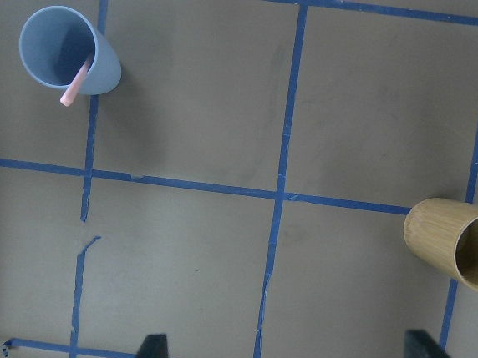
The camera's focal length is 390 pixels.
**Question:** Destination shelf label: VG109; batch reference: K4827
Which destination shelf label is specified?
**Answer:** The specified destination shelf label is VG109.

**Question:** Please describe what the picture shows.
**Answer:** The picture shows a grey surface divided by blue lines into a grid, with a light blue cup holding a pink object at the upper left and a tan cup lying on its side at the right.

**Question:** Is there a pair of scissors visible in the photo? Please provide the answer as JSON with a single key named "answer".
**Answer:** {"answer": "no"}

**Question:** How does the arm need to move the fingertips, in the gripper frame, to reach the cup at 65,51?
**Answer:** Left 23.0 centimetres, up 19.6 centimetres, forward 30.7 centimetres

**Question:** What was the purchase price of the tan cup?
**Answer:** The price of the tan cup cannot be determined from the photo.

